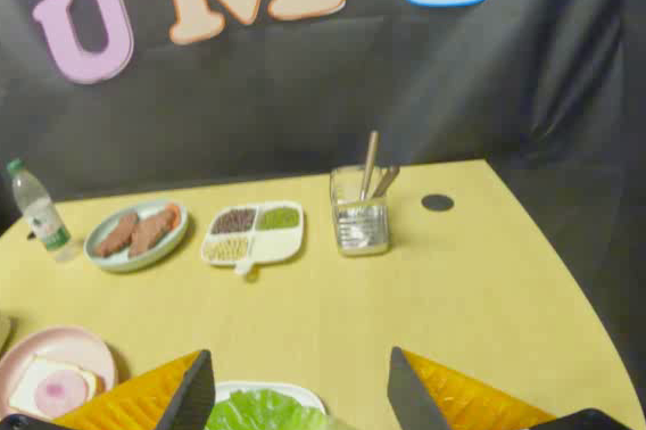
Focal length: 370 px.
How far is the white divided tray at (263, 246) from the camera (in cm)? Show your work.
Actual size: about 16.5 cm
Opposite edges: (201, 244), (303, 233)
Size in pixels = sqrt((303 - 201)^2 + (244 - 233)^2) = 103 px
Distance = focal length * actual size / size in pixels = 370 * 16.5 / 103 = 59.3 cm
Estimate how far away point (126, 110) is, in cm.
76.7
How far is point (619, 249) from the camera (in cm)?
75.8
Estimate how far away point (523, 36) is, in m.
0.593
